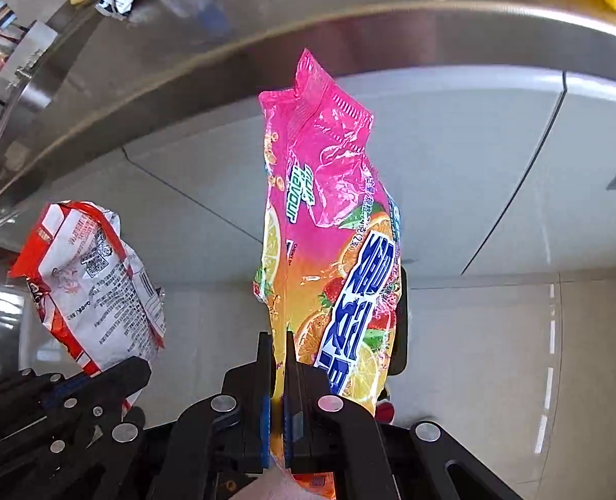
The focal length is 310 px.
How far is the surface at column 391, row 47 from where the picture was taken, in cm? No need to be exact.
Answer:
Roughly 12cm.
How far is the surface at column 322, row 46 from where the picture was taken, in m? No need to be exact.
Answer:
Roughly 0.12m.
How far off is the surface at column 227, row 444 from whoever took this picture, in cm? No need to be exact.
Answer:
Roughly 6cm.
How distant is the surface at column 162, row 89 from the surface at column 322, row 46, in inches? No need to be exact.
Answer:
Roughly 4in.
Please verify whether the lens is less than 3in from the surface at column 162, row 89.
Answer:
No.
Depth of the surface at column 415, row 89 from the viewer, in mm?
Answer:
Roughly 160mm.
